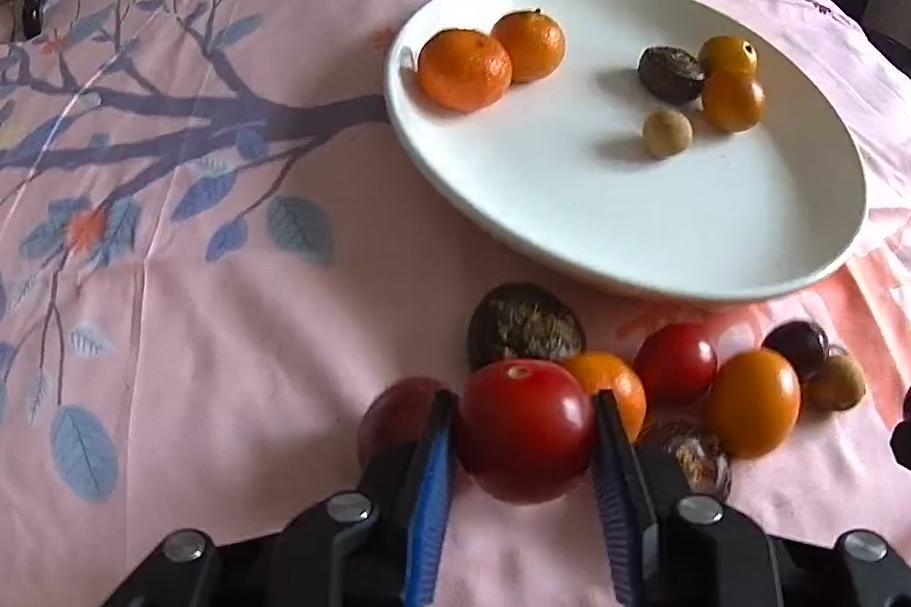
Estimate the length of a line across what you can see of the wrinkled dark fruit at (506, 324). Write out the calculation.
Physical size ≈ 3.8 cm
Endpoints: (468, 328), (577, 318)
Size in the image = √((577 - 468)² + (328 - 318)²) = 109 px
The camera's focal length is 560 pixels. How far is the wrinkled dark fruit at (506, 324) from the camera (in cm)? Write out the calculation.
Distance = focal length × physical size / size in the image = 560 × 3.8 / 109 = 19.5 cm
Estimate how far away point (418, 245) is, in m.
0.23
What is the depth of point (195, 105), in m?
0.26
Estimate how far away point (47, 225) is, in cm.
19.8
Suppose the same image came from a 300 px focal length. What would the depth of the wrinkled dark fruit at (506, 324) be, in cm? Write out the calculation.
Distance = focal length × physical size / size in the image = 300 × 3.8 / 109 = 10.5 cm
